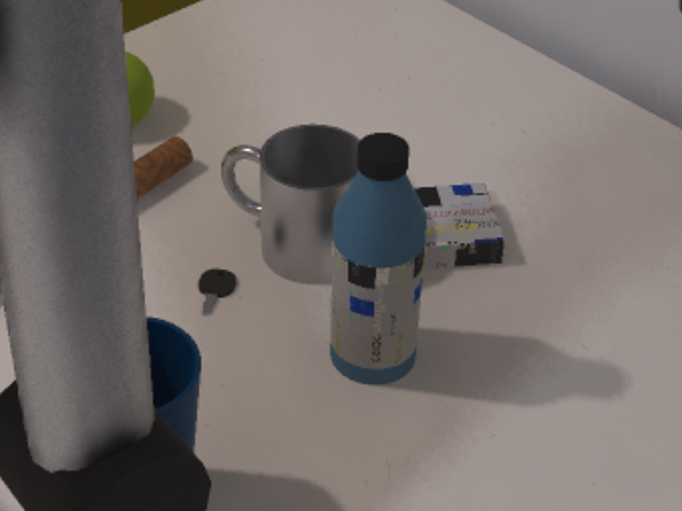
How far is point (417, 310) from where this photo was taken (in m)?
0.855

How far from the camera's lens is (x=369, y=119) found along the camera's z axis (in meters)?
1.094

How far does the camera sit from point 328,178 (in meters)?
0.971

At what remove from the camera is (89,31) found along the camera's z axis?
41.6 centimetres

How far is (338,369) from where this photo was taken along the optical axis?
88.2 centimetres

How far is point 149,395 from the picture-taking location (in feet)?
1.804
